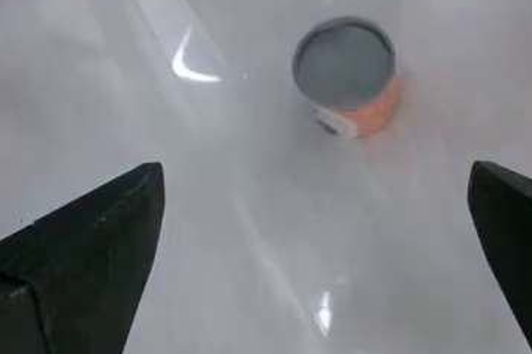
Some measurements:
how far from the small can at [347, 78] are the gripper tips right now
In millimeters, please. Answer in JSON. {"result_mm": 197}
